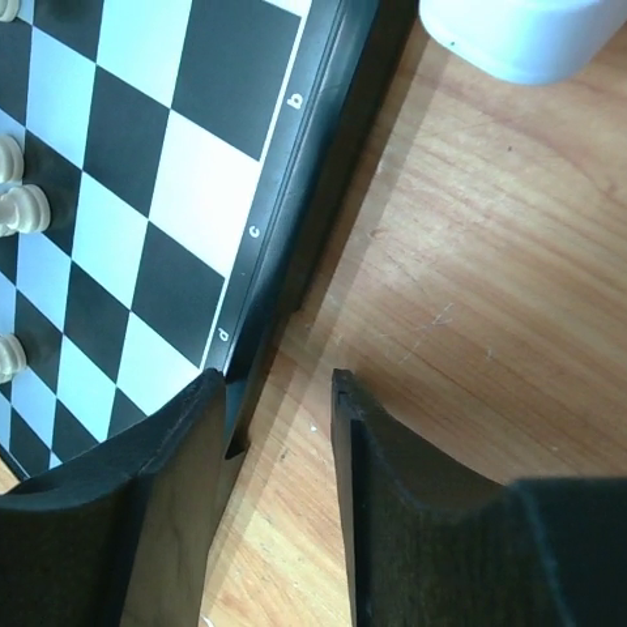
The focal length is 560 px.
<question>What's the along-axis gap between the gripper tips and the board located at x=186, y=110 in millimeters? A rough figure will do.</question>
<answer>Roughly 45 mm ahead of the tips.</answer>
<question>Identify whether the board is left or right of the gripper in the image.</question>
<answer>That's left.</answer>
